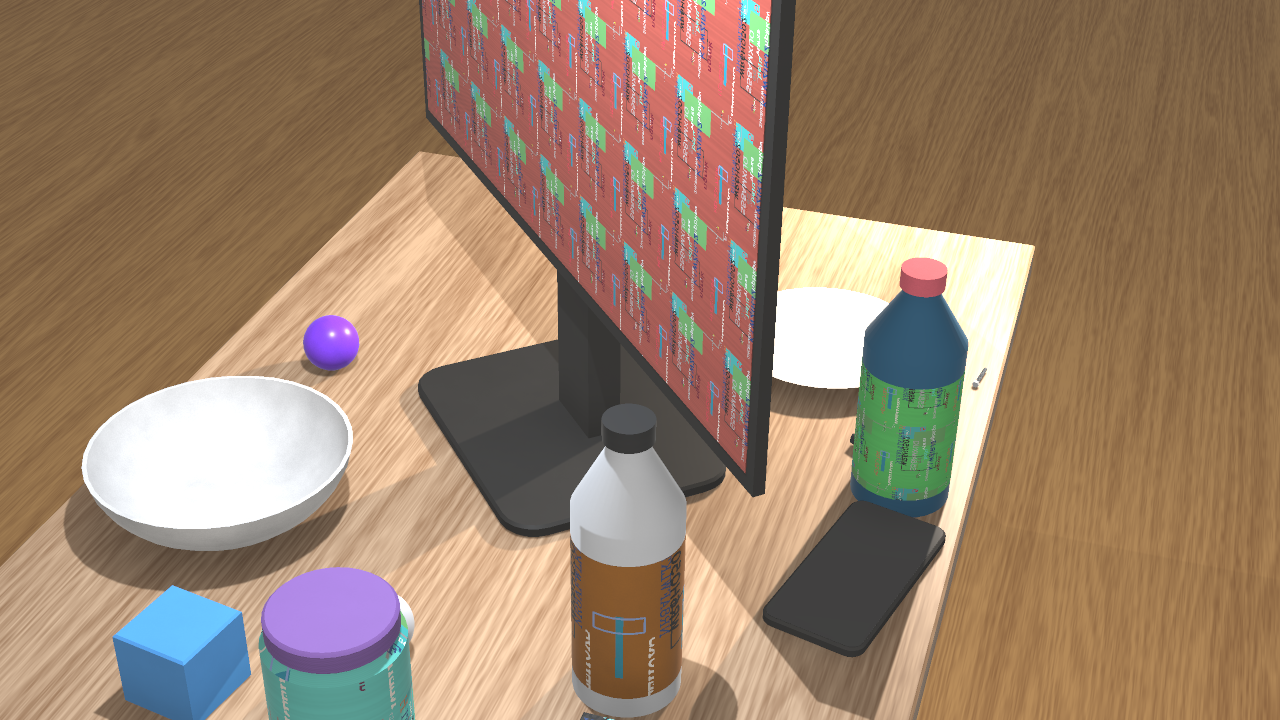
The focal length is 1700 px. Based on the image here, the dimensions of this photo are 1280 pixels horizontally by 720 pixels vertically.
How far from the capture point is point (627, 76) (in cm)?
99.3

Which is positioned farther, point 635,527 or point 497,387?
point 497,387

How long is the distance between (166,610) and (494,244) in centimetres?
57.5

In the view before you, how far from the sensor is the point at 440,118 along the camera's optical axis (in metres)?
1.36

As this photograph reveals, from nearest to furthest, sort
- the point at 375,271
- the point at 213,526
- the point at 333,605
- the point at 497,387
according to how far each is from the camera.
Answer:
the point at 333,605, the point at 213,526, the point at 497,387, the point at 375,271

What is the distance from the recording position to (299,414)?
1212mm

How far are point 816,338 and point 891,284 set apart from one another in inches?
4.73

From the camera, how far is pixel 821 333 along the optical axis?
4.487ft

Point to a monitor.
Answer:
(627, 227)

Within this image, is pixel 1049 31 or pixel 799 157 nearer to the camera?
pixel 799 157

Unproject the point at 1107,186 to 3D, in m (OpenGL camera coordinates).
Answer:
(1.022, 0.379, -3.712)

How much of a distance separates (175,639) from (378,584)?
0.13m

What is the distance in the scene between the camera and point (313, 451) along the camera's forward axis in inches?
47.13

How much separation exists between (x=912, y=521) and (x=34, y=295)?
8.248ft

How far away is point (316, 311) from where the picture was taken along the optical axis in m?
1.40

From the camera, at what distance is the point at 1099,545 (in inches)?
104.24

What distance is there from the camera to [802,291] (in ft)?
4.60

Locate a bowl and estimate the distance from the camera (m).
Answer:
[218, 461], 1.208 m

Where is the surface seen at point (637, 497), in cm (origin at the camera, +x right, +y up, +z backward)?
(-0.1, -7.5, -93.1)
